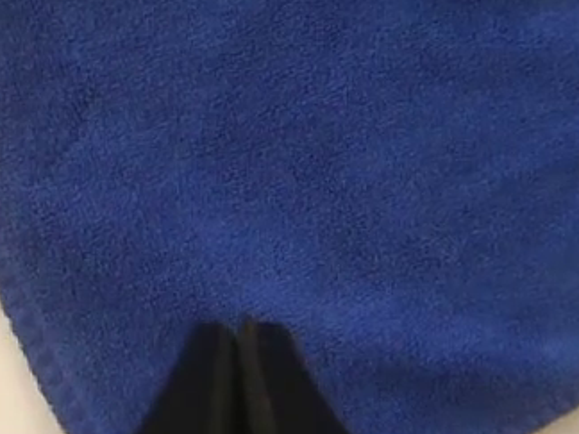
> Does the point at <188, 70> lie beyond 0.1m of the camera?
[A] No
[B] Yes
B
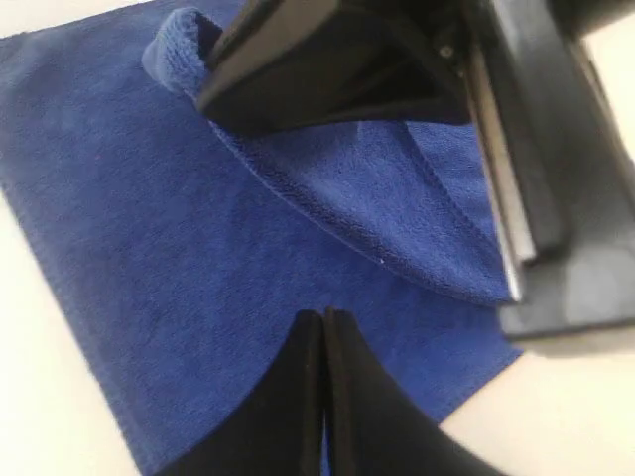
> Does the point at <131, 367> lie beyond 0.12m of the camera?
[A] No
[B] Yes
B
